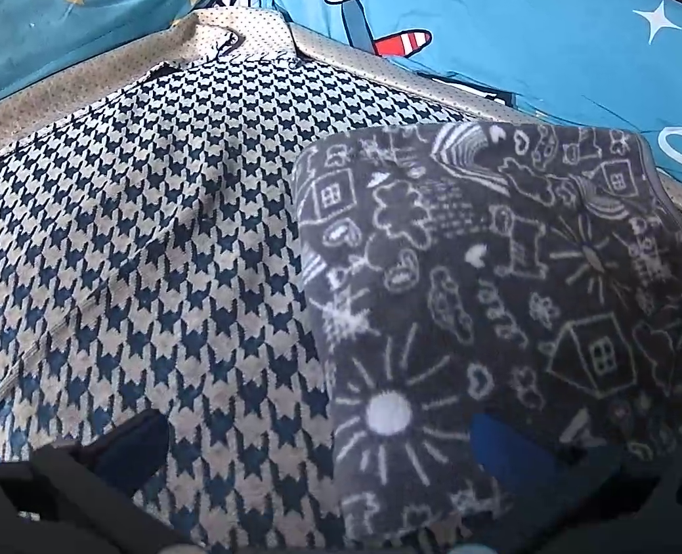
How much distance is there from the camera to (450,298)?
0.20 m

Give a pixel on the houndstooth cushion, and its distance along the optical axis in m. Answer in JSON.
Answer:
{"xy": [106, 253], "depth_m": 0.292}

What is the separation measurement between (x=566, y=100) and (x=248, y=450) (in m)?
0.42

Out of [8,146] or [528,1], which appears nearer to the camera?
[8,146]

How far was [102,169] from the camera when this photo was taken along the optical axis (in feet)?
1.16

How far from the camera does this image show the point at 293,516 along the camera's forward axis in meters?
0.19

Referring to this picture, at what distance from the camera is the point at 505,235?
0.724 feet

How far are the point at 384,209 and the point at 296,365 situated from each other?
8.9 centimetres

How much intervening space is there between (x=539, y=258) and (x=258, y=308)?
150mm

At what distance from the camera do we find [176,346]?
0.25 metres

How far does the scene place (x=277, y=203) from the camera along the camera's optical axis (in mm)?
334

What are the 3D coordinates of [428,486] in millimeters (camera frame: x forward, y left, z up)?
(158, -31, -72)

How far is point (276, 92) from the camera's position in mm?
456

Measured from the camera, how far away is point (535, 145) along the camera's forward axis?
0.874 feet

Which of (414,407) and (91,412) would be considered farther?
(91,412)

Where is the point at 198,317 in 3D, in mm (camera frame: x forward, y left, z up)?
(261, 78, -22)

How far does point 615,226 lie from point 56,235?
0.35 meters

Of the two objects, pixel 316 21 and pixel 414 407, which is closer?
pixel 414 407
